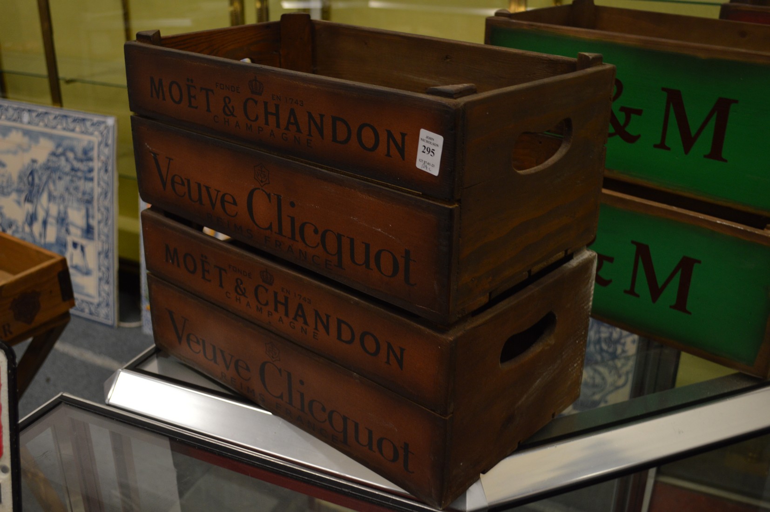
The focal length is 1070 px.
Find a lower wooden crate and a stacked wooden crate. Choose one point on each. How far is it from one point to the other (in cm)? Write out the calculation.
Lower wooden crate: pixel (367, 318), depth: about 115.6 cm
Stacked wooden crate: pixel (375, 230), depth: about 110.8 cm
Difference in the image plane: about 9.4 cm
Depth difference = 115.6 - 110.8 = 4.8 cm
Straight-line distance = sqrt(difference in the image plane^2 + depth difference^2) = sqrt(9.4^2 + 4.8^2) = 10.6 cm
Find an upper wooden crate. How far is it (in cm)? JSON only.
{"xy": [375, 154], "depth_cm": 108.3}
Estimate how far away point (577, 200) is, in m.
1.208
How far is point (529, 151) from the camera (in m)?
1.295
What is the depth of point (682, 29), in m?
1.645
